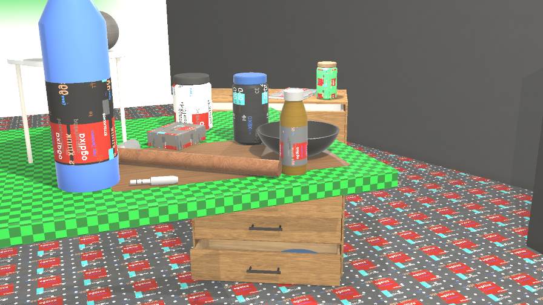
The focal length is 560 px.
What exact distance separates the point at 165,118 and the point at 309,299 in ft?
3.289

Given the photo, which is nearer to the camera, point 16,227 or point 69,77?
point 16,227

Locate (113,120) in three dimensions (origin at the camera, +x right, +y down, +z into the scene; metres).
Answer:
(-0.228, -0.046, 0.799)

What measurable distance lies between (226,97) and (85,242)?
3.155 ft

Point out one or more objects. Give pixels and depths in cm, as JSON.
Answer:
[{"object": "bottle", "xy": [293, 134], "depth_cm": 83.1}, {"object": "jar", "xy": [249, 106], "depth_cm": 99.4}, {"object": "plug", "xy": [157, 180], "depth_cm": 80.7}]

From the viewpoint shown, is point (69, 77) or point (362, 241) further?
point (362, 241)

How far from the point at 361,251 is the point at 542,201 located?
2.474ft

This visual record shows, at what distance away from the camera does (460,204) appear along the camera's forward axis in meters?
2.818

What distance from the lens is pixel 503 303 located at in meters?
1.926

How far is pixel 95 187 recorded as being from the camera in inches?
31.05

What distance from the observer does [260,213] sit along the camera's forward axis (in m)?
1.985

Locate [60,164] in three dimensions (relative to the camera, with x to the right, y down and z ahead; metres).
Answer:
(-0.297, 0.017, 0.783)

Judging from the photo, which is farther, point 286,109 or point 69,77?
point 286,109

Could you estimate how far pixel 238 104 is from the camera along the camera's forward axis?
1000mm

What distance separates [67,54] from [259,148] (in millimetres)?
382

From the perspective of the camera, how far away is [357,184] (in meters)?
0.852

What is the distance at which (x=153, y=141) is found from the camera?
101.1 centimetres

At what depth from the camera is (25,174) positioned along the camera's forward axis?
2.845ft
